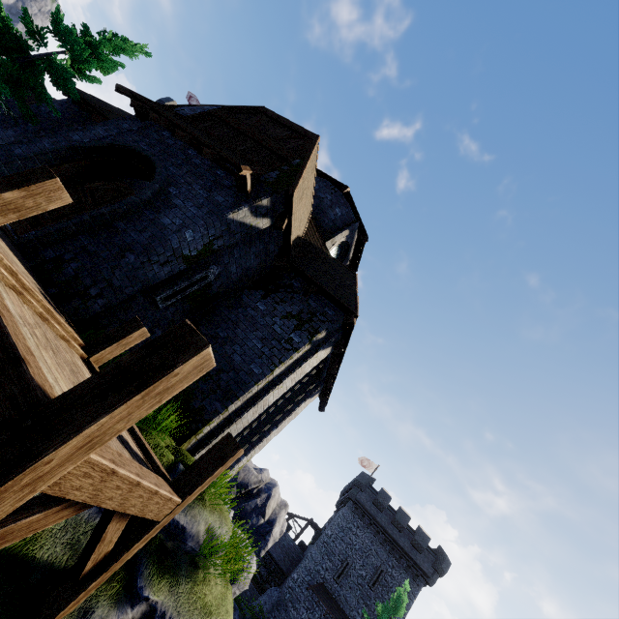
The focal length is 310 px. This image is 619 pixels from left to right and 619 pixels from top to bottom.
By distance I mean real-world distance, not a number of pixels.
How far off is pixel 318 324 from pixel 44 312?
21.6 feet

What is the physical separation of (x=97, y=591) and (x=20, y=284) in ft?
13.5

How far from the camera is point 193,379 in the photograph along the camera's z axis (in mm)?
2508

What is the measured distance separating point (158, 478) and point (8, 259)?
358cm

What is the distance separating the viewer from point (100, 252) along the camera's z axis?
6449mm

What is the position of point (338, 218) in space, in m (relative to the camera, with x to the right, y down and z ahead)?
(1.39, -4.31, 14.59)

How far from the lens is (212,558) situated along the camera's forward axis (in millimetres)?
5633

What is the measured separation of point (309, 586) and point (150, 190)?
36.9 meters

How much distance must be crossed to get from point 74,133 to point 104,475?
1099 cm

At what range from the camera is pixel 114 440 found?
3592mm

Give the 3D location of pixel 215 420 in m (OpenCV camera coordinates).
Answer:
(-2.33, 2.73, 7.64)

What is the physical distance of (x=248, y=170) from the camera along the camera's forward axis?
7.40 m

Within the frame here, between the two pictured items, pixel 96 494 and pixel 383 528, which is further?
pixel 383 528

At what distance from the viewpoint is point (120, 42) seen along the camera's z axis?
15.2 metres

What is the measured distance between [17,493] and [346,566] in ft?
127

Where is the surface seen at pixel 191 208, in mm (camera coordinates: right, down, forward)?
(-2917, -2489, 7621)

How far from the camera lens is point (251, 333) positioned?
9.16 meters

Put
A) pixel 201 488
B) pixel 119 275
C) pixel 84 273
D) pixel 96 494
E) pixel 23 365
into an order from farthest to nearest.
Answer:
pixel 119 275 > pixel 84 273 > pixel 201 488 > pixel 96 494 > pixel 23 365

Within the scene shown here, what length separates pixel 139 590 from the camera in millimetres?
4355

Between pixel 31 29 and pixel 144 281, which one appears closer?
pixel 144 281

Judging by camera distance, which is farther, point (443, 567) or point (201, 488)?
point (443, 567)

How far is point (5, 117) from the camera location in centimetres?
1574

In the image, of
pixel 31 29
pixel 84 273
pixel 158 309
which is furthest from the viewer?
pixel 31 29
